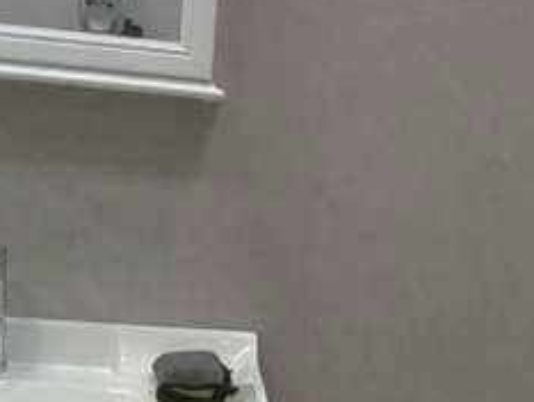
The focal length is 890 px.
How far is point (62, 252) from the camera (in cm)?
137.3
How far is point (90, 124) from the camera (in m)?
1.35
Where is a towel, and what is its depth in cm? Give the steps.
Location: (195, 378)
Endpoints: (154, 379), (231, 379)
Span in pixels = 231 − 154 = 77 px
True span ≈ 10.7 cm
Distance = focal length × true span / span in pixels = 890 × 10.7 / 77 = 123.7 cm
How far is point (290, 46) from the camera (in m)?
1.39
